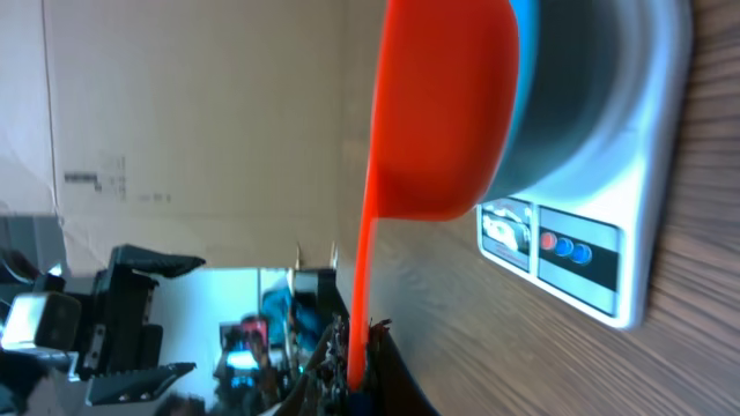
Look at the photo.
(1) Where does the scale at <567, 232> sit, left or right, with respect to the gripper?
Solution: The side of the gripper that the scale at <567, 232> is on is the right.
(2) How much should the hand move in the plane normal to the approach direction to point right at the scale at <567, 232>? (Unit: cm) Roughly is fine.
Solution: In the gripper's own frame, pointing the fingers straight at the scale at <567, 232> calls for a shift of 13 cm right and 4 cm down.
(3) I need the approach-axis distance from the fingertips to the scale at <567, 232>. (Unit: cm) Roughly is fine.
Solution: The scale at <567, 232> lies ahead of the gripper tips, along the gripper axis, by 14 cm.
